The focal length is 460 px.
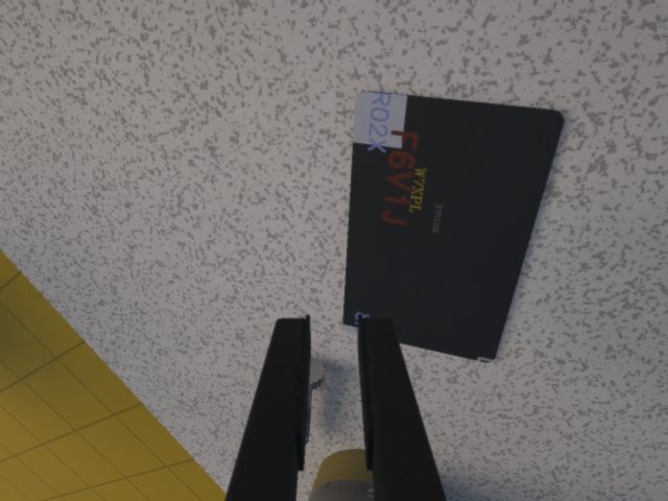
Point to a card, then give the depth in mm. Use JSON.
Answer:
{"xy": [443, 215], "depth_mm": 138}

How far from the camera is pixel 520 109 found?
0.385 ft

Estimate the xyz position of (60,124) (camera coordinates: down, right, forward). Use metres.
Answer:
(-0.044, -0.097, 0.164)

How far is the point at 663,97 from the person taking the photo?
0.355 feet

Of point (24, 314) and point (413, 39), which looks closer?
point (413, 39)

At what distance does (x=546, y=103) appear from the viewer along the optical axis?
0.116 metres

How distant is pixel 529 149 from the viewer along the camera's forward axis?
0.399 feet

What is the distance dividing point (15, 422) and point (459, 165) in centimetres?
31.5

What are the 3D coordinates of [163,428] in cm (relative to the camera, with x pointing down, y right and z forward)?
(9.4, -9.0, 24.5)

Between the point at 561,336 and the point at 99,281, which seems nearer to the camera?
the point at 561,336

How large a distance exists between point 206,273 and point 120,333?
6.6 cm

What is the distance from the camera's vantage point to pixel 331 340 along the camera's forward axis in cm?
17.7

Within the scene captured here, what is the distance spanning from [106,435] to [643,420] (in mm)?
263

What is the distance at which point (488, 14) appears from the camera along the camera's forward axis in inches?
4.33

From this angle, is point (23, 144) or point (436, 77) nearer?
point (436, 77)

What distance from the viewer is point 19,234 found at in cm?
20.0

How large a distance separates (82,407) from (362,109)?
0.768ft

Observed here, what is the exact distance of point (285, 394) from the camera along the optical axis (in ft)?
0.295
